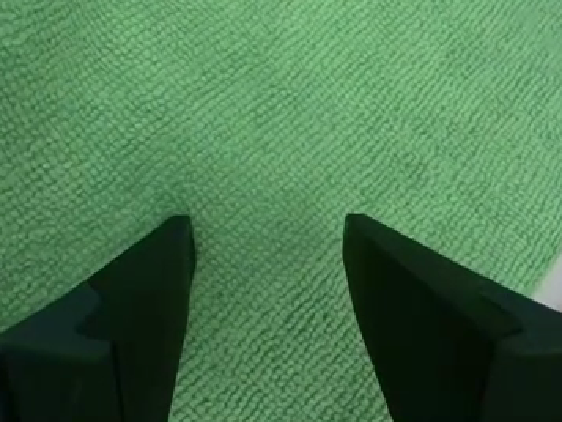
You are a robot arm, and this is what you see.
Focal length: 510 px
Q1. The green towel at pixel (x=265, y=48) closer than 3 cm to the fingertips? Reply YES or NO.
A1. NO

